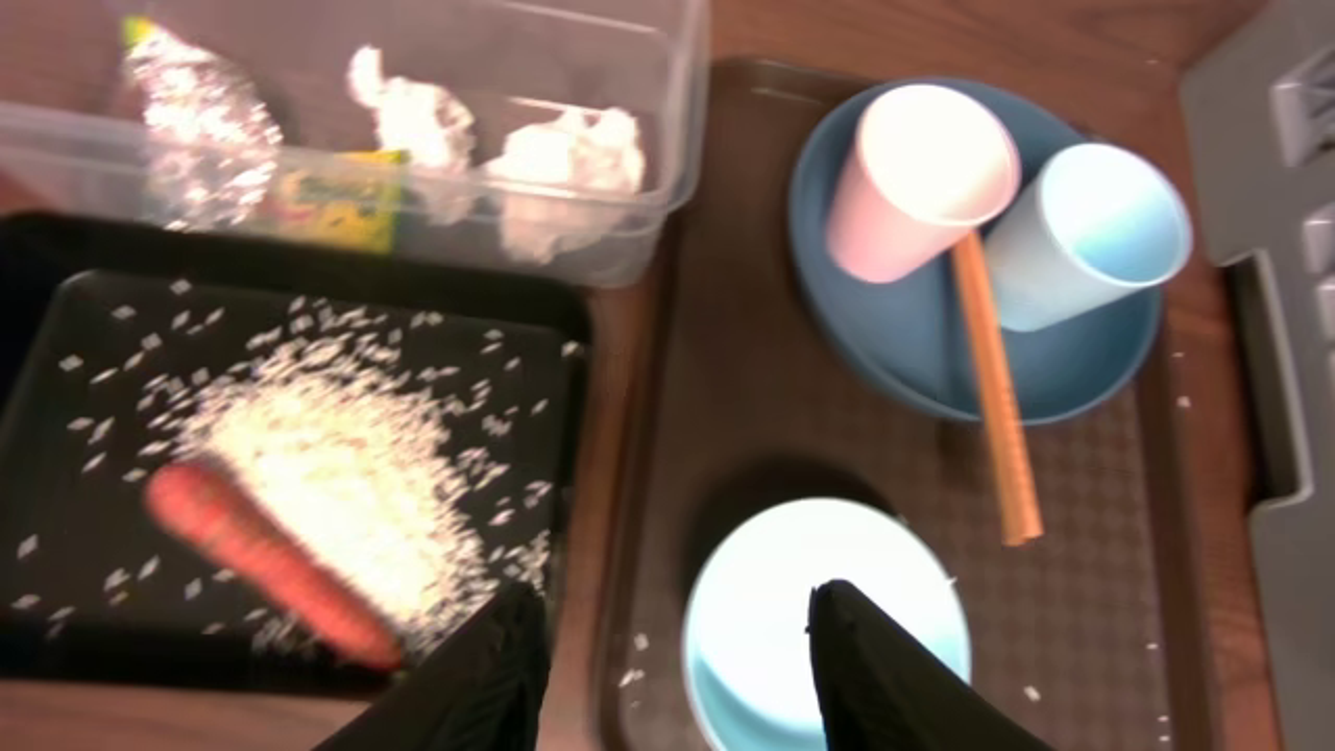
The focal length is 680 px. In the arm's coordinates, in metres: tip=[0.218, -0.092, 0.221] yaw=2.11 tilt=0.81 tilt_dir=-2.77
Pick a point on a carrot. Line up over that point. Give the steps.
Carrot: at (201, 507)
Spot straight below the gripper: (585, 613)
Offset right in the image ≈ -0.162 m
Offset up in the image ≈ 0.040 m
Image right, in the arm's axes = (cos(yaw), sin(yaw)) = (cos(2.11), sin(2.11)) = (-0.513, 0.858)
Image up, in the arm's axes = (-sin(yaw), cos(yaw)) = (-0.858, -0.513)
Move = offset right × image right + offset up × image up = -0.162 × (-0.513, 0.858) + 0.040 × (-0.858, -0.513) = (0.049, -0.160) m
Target = tip + move = (0.218, -0.092) + (0.049, -0.160) = (0.267, -0.252) m
Length of the move = √(0.049² + (-0.160)²) = 0.167 m
Lined up to begin with (within 0.02 m)? 0.167 ≥ 0.02, so no
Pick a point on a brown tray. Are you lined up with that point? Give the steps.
Brown tray: at (772, 430)
Spot straight below the gripper: (585, 613)
Offset right in the image ≈ 0.091 m
Offset up in the image ≈ 0.090 m
Image right, in the arm's axes = (cos(yaw), sin(yaw)) = (cos(2.11), sin(2.11)) = (-0.513, 0.858)
Image up, in the arm's axes = (-sin(yaw), cos(yaw)) = (-0.858, -0.513)
Move = offset right × image right + offset up × image up = 0.091 × (-0.513, 0.858) + 0.090 × (-0.858, -0.513) = (-0.124, 0.032) m
Target = tip + move = (0.218, -0.092) + (-0.124, 0.032) = (0.094, -0.060) m
Length of the move = √((-0.124)² + 0.032²) = 0.128 m
Lined up (within 0.02 m)? 0.128 ≥ 0.02, so no
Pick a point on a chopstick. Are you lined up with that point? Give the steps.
Chopstick: at (1012, 472)
Spot straight below the gripper: (585, 613)
Offset right in the image ≈ 0.177 m
Offset up in the image ≈ 0.058 m
Image right, in the arm's axes = (cos(yaw), sin(yaw)) = (cos(2.11), sin(2.11)) = (-0.513, 0.858)
Image up, in the arm's axes = (-sin(yaw), cos(yaw)) = (-0.858, -0.513)
Move = offset right × image right + offset up × image up = 0.177 × (-0.513, 0.858) + 0.058 × (-0.858, -0.513) = (-0.141, 0.122) m
Target = tip + move = (0.218, -0.092) + (-0.141, 0.122) = (0.077, 0.030) m
Length of the move = √((-0.141)² + 0.122²) = 0.186 m
Lined up (within 0.02 m)? 0.186 ≥ 0.02, so no
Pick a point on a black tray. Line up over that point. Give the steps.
Black tray: at (80, 263)
Spot straight below the gripper: (585, 613)
Offset right in the image ≈ -0.247 m
Offset up in the image ≈ 0.155 m
Image right, in the arm's axes = (cos(yaw), sin(yaw)) = (cos(2.11), sin(2.11)) = (-0.513, 0.858)
Image up, in the arm's axes = (-sin(yaw), cos(yaw)) = (-0.858, -0.513)
Move = offset right × image right + offset up × image up = -0.247 × (-0.513, 0.858) + 0.155 × (-0.858, -0.513) = (-0.006, -0.291) m
Target = tip + move = (0.218, -0.092) + (-0.006, -0.291) = (0.212, -0.383) m
Length of the move = √((-0.006)² + (-0.291)²) = 0.291 m
Lined up to begin with (within 0.02 m)? 0.291 ≥ 0.02, so no
